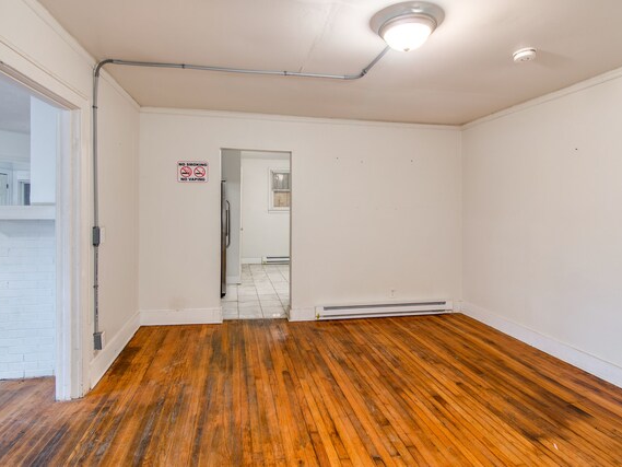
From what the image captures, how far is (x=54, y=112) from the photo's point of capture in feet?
7.92

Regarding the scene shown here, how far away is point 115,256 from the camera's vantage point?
2.96m

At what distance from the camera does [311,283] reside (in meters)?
4.11

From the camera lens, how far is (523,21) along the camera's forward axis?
2031mm

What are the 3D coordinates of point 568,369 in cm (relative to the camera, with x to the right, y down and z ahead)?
(214, 113, 295)

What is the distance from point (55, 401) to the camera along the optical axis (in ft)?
7.31

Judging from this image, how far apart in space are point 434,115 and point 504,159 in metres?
0.89

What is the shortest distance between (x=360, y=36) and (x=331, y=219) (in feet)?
7.38

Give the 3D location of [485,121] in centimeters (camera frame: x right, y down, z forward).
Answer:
(199, -127, 402)

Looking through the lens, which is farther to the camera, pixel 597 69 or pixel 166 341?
pixel 166 341

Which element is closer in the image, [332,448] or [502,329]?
[332,448]

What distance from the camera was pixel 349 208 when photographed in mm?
4214

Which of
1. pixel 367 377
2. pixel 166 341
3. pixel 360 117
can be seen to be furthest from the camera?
pixel 360 117

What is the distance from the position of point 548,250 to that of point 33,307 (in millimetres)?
4406

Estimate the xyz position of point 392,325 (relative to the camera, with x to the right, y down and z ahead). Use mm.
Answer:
(931, 1050, 3979)

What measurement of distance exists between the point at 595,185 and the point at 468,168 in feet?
5.11

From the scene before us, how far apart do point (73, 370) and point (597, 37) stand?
13.1ft

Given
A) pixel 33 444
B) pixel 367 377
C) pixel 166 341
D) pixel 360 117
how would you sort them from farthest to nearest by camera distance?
pixel 360 117
pixel 166 341
pixel 367 377
pixel 33 444

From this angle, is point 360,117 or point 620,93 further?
point 360,117

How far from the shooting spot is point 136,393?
2383 mm

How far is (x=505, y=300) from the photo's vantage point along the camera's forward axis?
150 inches

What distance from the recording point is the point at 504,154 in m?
3.78

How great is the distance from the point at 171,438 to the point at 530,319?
11.0 feet
